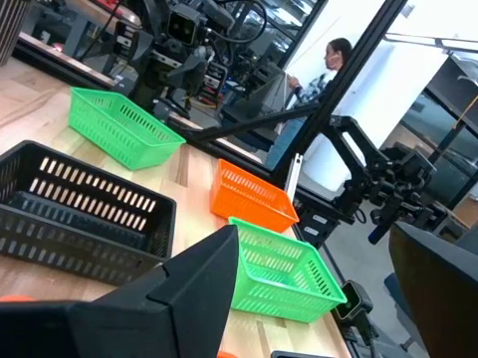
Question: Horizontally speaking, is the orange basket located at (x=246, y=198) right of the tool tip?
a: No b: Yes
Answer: a

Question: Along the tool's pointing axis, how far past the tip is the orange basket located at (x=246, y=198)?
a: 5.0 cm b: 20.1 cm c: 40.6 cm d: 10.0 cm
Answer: c

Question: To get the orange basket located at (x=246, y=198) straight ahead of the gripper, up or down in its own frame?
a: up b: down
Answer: b

